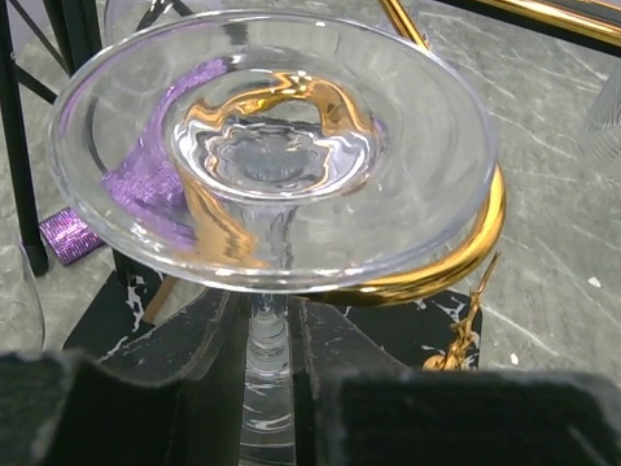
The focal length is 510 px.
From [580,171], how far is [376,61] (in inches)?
17.28

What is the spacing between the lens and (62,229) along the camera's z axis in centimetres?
37.6

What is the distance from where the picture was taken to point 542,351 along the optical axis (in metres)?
0.371

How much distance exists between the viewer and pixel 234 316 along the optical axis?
0.336ft

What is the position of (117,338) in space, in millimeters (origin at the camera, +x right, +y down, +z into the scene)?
(-129, 70, 336)

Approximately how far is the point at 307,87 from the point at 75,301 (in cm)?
31.3

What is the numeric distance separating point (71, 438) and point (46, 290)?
387 mm

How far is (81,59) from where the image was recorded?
0.221 m

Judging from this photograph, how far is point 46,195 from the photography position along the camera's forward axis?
43.5 cm

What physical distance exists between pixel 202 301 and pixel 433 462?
8.5cm

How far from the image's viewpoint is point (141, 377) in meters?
0.068

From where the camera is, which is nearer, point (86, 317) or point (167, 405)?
point (167, 405)

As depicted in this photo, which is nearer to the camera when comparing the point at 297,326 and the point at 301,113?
the point at 297,326

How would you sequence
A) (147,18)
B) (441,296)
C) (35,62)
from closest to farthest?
(147,18) → (441,296) → (35,62)

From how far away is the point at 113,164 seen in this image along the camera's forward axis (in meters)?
0.103

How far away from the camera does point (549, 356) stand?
369 millimetres

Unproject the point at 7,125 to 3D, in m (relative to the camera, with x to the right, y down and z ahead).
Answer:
(-0.206, -0.073, 0.332)

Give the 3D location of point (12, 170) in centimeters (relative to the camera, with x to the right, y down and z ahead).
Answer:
(-21.0, -4.4, 34.6)

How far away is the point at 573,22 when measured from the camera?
15.1 centimetres

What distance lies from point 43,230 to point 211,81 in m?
0.307

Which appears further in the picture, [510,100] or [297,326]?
[510,100]

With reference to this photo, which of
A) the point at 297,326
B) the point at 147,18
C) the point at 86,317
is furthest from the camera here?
the point at 86,317

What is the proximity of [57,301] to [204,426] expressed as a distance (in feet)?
1.140
